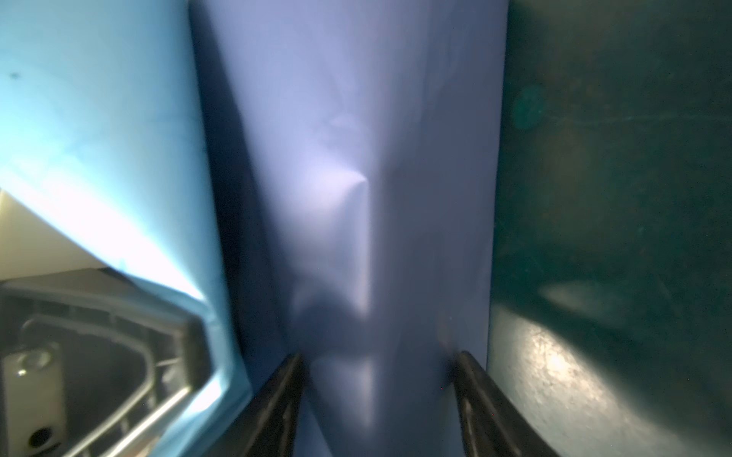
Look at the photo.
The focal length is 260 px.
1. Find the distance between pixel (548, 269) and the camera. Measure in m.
The camera is 0.10 m from pixel (548, 269).
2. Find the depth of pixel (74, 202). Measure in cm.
It's 6 cm away.
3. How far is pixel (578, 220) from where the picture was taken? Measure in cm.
Maybe 9 cm.
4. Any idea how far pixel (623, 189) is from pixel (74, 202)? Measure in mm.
The distance is about 152 mm.
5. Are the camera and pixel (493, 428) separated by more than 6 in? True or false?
False.
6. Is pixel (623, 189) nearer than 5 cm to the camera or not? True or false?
False.
